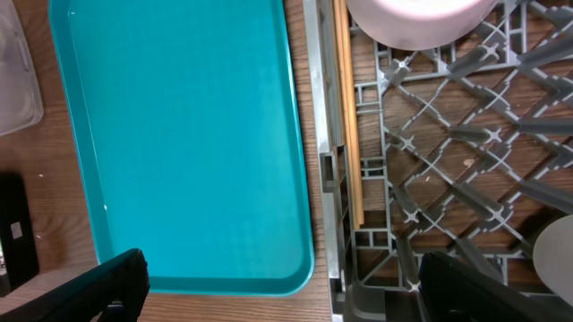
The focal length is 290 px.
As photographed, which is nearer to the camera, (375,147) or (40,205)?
(375,147)

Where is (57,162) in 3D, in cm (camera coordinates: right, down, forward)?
(-32.5, 0.4, 41.4)

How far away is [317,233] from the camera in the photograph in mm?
321

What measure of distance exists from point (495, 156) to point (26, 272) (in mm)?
621

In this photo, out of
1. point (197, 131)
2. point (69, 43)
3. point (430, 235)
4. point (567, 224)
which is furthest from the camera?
point (69, 43)

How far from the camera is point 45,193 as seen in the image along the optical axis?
1.409 ft

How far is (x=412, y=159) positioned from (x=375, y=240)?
0.289 ft

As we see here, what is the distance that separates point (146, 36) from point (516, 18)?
0.374 metres

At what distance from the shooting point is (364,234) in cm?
29.4

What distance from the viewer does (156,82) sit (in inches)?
13.81

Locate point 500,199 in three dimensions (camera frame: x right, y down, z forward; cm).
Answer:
(19.6, 3.7, 26.1)

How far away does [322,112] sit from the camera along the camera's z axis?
0.670ft

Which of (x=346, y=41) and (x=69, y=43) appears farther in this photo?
(x=69, y=43)

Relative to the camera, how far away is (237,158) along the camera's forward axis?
0.334m

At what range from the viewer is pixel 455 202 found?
0.895ft

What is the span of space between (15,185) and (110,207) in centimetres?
16.9

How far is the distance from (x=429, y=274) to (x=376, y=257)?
0.221 meters

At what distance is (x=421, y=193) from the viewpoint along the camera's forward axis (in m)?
0.284

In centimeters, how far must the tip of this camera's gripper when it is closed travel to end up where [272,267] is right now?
26.2

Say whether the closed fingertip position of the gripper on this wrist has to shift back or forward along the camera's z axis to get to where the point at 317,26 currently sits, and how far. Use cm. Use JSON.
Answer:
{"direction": "forward", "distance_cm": 10.3}

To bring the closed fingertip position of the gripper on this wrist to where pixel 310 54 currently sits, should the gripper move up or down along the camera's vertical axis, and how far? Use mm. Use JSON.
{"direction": "up", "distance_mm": 108}

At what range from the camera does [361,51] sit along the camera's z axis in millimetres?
281

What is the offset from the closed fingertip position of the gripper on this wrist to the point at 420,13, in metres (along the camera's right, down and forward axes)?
(0.090, -0.131, 0.094)

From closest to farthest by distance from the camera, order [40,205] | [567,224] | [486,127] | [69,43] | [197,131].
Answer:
1. [567,224]
2. [486,127]
3. [197,131]
4. [69,43]
5. [40,205]

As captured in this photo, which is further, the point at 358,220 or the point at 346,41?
the point at 358,220

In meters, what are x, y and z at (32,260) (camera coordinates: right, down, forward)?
(-0.387, 0.156, 0.443)

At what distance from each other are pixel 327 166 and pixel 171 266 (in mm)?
279
